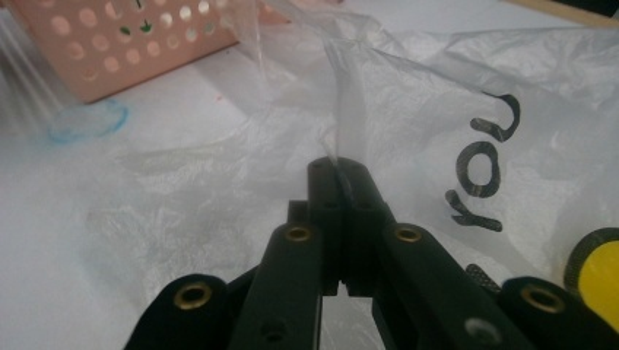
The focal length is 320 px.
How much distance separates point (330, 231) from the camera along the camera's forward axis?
8.0 centimetres

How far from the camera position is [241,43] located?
261mm

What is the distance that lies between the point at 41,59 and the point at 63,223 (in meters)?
0.180

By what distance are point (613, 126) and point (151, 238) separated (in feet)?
0.863

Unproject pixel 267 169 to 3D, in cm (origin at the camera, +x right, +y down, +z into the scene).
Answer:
(-2.3, -0.3, 17.6)

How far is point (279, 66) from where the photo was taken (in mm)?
239

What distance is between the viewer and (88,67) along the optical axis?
0.655 ft

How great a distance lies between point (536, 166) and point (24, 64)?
1.195 ft

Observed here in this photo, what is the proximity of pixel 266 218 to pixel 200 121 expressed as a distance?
3.46 inches

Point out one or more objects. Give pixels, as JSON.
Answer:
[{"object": "bag", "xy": [409, 95]}]

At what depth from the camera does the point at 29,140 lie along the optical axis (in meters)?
0.193

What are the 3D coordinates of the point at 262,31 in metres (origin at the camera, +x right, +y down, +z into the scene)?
(-0.040, -0.123, 0.270)

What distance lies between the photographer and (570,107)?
7.82 inches

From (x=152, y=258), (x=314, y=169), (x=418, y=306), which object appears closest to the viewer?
(x=418, y=306)

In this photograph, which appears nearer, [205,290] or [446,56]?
[205,290]

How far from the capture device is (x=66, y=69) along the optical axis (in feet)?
0.631

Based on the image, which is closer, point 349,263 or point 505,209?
point 349,263

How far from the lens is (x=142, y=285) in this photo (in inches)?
5.27
